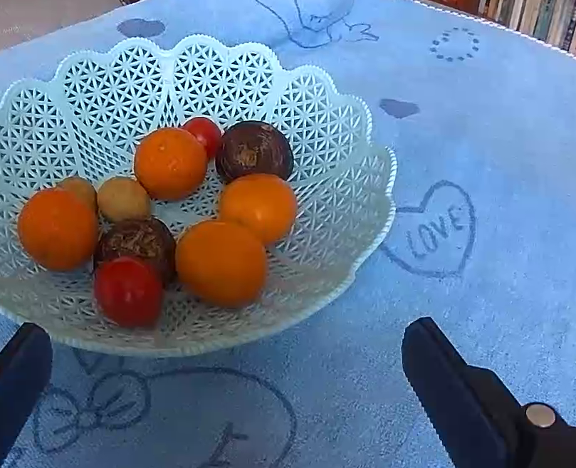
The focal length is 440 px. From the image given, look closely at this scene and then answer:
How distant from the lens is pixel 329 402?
0.564ft

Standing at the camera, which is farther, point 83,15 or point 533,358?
point 83,15

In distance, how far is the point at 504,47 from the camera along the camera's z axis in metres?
0.411

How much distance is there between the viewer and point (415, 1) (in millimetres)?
481

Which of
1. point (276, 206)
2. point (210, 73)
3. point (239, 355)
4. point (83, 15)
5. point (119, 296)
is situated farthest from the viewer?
point (83, 15)

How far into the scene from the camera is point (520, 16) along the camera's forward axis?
1115mm

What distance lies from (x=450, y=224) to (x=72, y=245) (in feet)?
0.663

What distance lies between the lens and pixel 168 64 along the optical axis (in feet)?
0.856

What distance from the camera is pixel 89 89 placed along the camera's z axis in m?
0.242

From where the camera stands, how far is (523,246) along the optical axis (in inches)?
9.47

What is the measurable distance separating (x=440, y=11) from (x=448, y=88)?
0.566 feet

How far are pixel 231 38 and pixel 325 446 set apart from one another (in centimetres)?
28.6

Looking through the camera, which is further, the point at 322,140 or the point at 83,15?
the point at 83,15

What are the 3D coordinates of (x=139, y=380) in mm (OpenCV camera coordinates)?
(-59, 61, 164)

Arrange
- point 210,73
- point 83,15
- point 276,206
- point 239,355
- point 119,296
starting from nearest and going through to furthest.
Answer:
point 119,296 → point 239,355 → point 276,206 → point 210,73 → point 83,15

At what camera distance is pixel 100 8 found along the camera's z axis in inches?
57.09

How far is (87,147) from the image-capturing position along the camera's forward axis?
24.2 cm

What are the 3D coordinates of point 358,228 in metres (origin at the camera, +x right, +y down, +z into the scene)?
(0.031, -0.002, 0.192)

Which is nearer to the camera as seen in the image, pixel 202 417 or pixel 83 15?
pixel 202 417

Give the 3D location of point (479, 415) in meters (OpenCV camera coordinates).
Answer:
(0.040, 0.037, 0.078)

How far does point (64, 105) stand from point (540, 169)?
33.7cm

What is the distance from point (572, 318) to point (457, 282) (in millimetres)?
78

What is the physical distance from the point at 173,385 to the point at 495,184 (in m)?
0.235
